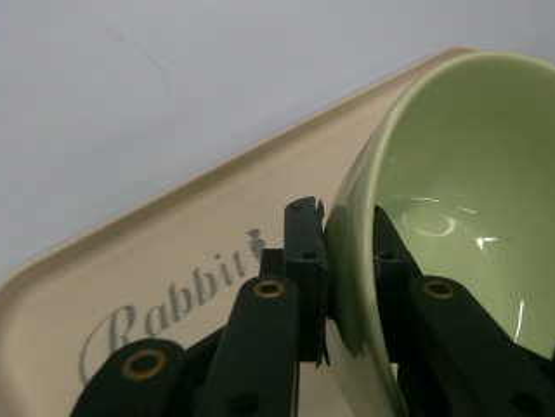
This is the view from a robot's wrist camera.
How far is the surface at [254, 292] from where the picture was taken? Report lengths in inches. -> roughly 2.7 in
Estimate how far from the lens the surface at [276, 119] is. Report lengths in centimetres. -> roughly 24.8 cm
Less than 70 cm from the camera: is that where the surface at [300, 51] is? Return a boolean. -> true
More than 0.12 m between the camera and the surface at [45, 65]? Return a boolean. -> true
